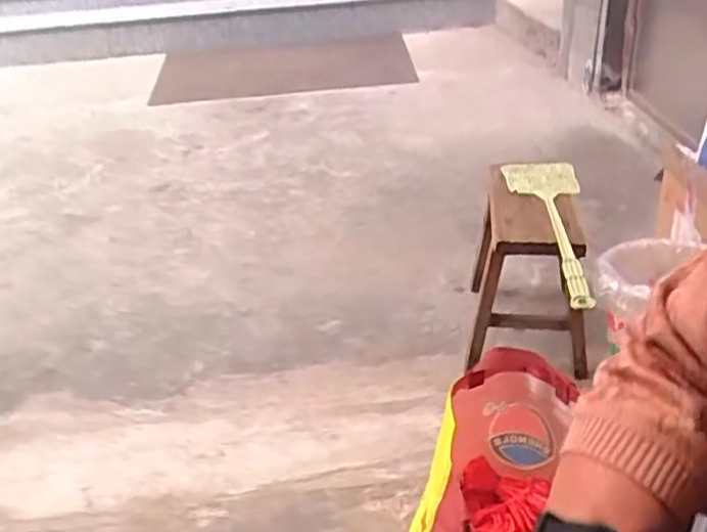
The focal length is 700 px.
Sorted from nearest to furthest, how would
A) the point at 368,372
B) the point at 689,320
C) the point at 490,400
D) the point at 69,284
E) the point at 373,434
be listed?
the point at 689,320 < the point at 490,400 < the point at 373,434 < the point at 368,372 < the point at 69,284

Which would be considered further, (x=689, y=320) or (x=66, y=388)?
(x=66, y=388)

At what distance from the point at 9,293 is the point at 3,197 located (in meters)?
0.737

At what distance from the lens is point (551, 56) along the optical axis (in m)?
2.285

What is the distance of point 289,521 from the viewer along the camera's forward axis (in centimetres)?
101.6

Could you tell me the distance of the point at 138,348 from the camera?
1.428m

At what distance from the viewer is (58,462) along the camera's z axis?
1151 mm

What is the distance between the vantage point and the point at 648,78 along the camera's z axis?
2048 mm

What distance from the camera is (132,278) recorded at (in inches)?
65.88

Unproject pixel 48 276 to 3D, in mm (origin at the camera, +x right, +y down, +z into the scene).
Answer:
(-757, 27, 1738)

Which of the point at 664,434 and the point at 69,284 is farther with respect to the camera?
the point at 69,284

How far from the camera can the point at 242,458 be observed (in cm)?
113.9

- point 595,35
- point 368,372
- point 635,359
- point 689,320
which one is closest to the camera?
point 689,320

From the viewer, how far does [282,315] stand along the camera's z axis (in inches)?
57.74

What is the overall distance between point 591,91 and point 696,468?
1.921 m

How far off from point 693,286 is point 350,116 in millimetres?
1876

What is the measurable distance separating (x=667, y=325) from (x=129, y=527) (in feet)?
2.975

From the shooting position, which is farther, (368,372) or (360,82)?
(360,82)

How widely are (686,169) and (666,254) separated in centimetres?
25.1

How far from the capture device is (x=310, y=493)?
106.0 centimetres

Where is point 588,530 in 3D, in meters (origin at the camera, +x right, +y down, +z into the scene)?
(0.108, 0.122, 0.322)

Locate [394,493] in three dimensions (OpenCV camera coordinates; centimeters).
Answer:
(6.2, 33.9, 104.2)

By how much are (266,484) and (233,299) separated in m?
0.543
